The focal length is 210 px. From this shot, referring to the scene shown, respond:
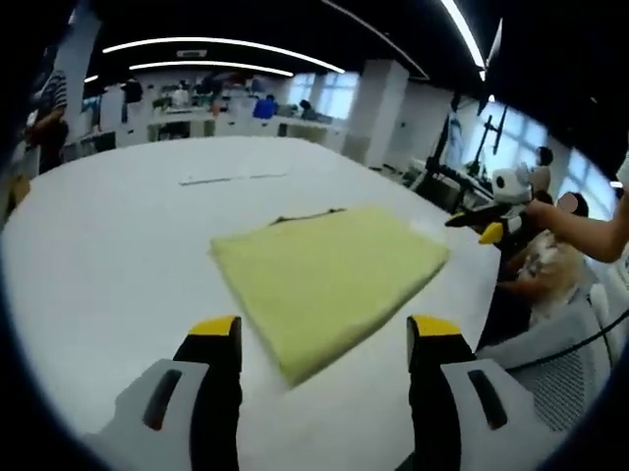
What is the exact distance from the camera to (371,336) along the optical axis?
0.655 feet

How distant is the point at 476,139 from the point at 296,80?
507.5 cm

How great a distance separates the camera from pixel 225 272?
0.230 meters

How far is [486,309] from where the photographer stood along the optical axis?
26.1 cm

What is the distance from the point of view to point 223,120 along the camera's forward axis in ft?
6.250

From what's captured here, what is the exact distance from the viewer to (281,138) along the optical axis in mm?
1076

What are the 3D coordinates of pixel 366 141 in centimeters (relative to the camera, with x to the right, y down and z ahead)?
(89.2, -188.3, 397.4)

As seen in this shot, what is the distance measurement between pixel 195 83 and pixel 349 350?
612.0 centimetres

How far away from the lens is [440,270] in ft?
1.098

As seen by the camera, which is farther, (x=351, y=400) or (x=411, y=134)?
(x=411, y=134)

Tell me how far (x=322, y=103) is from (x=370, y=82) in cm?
169.9

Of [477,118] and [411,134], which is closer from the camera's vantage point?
[477,118]

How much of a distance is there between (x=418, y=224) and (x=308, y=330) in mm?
411

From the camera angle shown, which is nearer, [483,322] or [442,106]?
[483,322]

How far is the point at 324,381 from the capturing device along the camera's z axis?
0.487 ft

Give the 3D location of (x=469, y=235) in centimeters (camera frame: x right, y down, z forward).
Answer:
(45.7, 0.8, 53.6)

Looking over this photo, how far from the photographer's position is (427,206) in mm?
649

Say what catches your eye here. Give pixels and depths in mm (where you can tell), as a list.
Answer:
- white table (108, 255)
- seated person (550, 255)
- template (281, 224): 344 mm
- pale yellow garment (329, 280): 261 mm
- mesh chair (550, 363)
